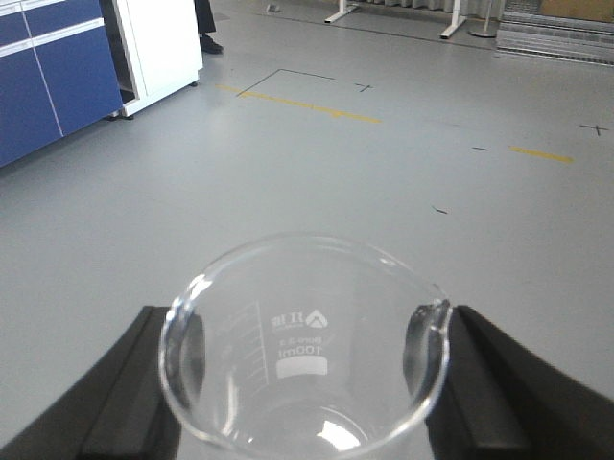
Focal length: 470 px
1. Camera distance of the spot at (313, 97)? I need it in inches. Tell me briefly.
The distance from the camera to the spot at (313, 97) is 114.0 in.
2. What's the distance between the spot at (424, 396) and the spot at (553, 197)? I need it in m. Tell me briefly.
As the crow flies, the spot at (424, 396) to the spot at (553, 197) is 2.179 m.
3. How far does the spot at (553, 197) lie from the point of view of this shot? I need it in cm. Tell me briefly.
The camera sees the spot at (553, 197) at a depth of 203.3 cm.
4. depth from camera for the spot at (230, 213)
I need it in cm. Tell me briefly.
From where the picture was taken, the spot at (230, 213) is about 191.3 cm away.
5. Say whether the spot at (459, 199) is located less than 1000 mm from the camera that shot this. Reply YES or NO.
NO
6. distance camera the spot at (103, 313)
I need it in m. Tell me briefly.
The spot at (103, 313) appears at a camera distance of 1.476 m.
